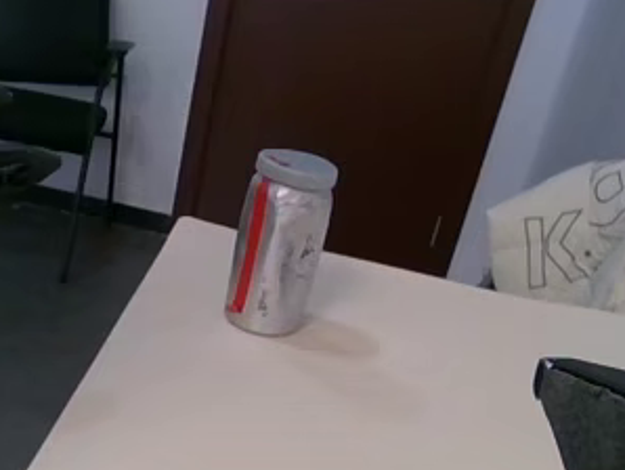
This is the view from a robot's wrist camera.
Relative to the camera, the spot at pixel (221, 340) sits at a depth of 0.520 m.
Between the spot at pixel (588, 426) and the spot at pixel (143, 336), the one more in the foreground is the spot at pixel (588, 426).
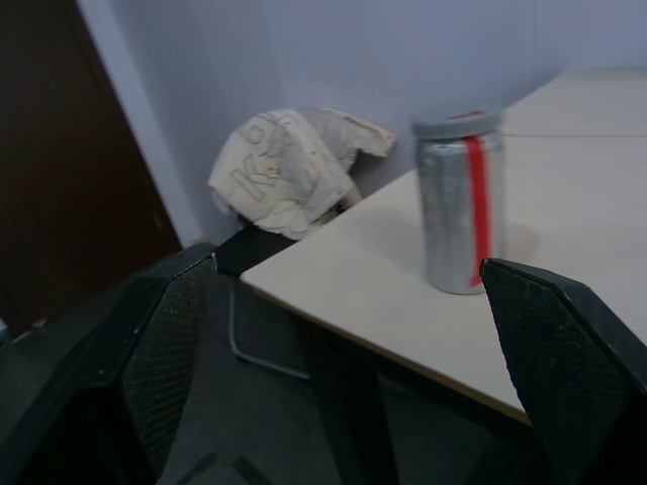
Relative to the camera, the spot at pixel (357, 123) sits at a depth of 1.095 m.
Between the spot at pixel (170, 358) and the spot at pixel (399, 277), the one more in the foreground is the spot at pixel (170, 358).
